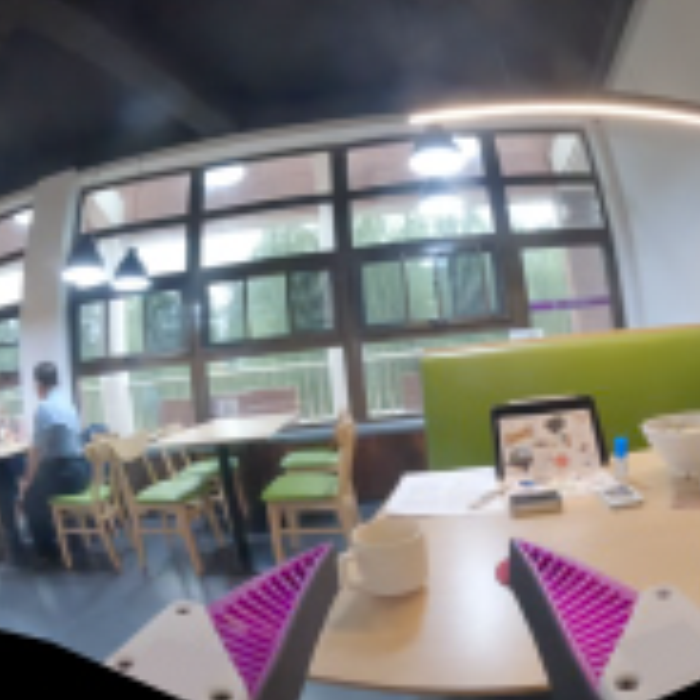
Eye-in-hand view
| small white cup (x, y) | (383, 559) |
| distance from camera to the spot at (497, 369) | 5ft |
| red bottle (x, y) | not in this picture |
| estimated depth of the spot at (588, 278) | 10ft |
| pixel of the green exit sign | green exit sign not visible |
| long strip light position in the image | (564, 111) |
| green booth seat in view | yes |
